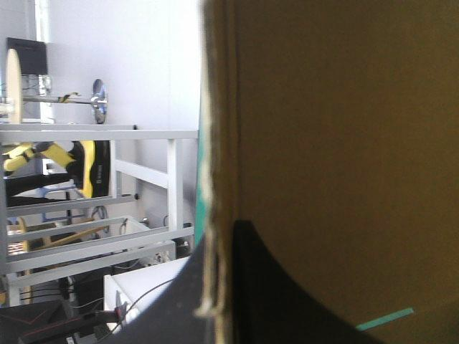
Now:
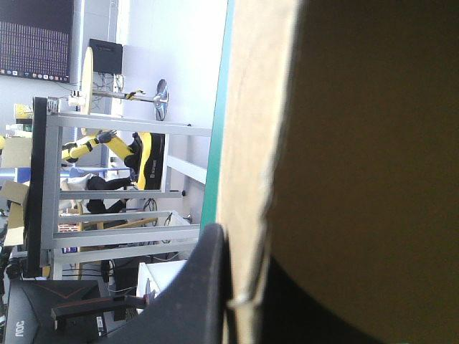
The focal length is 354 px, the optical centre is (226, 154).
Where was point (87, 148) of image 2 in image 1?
[23, 159]
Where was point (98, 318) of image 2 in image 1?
[69, 339]
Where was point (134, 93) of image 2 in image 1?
[68, 96]
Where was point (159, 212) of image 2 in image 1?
[112, 219]
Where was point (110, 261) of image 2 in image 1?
[70, 277]
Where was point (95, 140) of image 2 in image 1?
[31, 149]
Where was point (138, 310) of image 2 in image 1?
[110, 324]
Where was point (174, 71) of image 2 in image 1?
[112, 70]
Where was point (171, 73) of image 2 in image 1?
[108, 73]
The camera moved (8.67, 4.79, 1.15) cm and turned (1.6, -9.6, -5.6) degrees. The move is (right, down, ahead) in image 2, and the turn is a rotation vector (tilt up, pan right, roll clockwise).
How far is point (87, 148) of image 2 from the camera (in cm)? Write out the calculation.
Same point in image 1: (23, 159)
Lens distortion: small
Corrected for the turn = (23, 159) rotated by (-1.6, 9.6, 5.6) degrees = (95, 153)
Disparity in x = 95 - 87 = 8 px, too small to triangulate
Depth by eye ≈ 356.5 cm
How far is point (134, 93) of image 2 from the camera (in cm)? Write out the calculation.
Same point in image 1: (68, 96)
Lens distortion: small
Corrected for the turn = (68, 96) rotated by (-1.6, 9.6, 5.6) degrees = (141, 98)
Disparity in x = 141 - 134 = 7 px, too small to triangulate
Depth by eye ≈ 463.9 cm
